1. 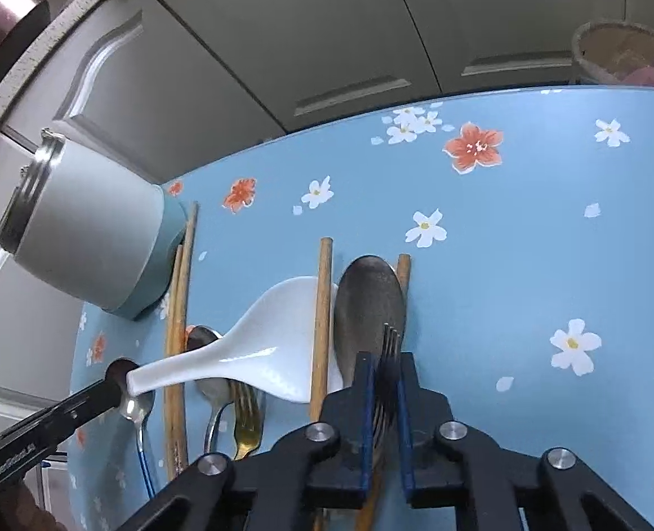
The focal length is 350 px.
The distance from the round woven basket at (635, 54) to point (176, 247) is 824 millimeters.
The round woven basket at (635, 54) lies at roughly 379 millimeters from the camera.
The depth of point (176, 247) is 234 millimeters.
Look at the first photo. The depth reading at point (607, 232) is 105 millimeters.
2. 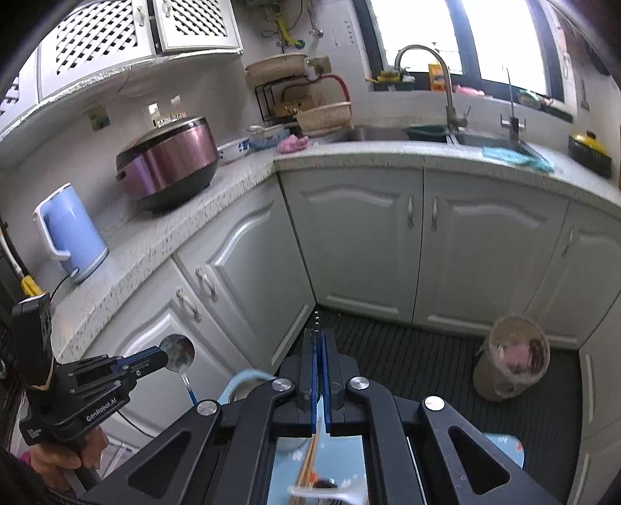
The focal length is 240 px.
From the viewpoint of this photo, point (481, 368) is 673 millimeters away.
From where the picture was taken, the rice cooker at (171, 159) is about 453 millimeters away.
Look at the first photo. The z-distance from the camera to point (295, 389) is 140 millimeters.
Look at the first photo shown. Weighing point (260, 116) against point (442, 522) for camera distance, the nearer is point (442, 522).
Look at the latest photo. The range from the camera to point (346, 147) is 605 millimeters.
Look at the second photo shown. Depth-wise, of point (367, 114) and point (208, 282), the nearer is point (208, 282).
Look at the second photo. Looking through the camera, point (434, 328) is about 907 millimeters away.
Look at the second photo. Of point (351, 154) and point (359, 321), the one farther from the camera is point (359, 321).
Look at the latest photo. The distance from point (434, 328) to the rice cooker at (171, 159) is 1093 millimeters.
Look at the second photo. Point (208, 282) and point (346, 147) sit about 523 millimeters from each other.
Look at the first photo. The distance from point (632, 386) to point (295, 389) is 134 millimeters.
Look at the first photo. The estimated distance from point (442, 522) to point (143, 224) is 235 millimeters.
